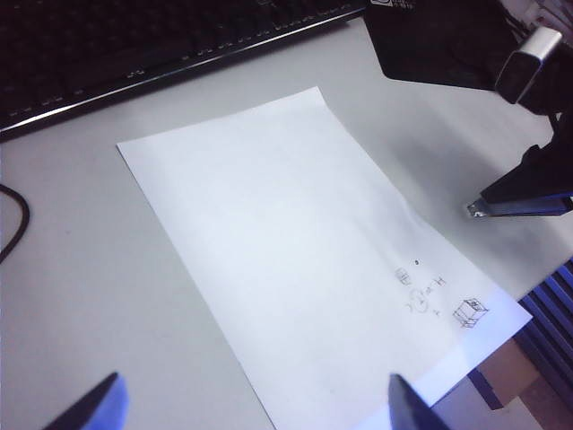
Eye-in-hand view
Input: distance camera the black mat seen at 431,45
(Unit: inches) Just the number.
Output: 21.4
Input: How distant is the black mat seen at 431,45 from the spot at pixel 241,39, in inches? Just the number.
Output: 11.0
Input: Let me know the depth of the spot at pixel 93,48. (Unit: inches) Just the number.
Output: 13.6
Input: depth from camera for the spot at pixel 292,235
(Unit: inches) Just the number.
Output: 13.1
Input: Please estimate how far the spot at pixel 372,179 lies from the paper seen at 295,241. (Unit: inches) Just the number.
Output: 4.3
Input: How far does the paper seen at 295,241 lie from the point of view of this shot, in inches? Just the number.
Output: 13.0
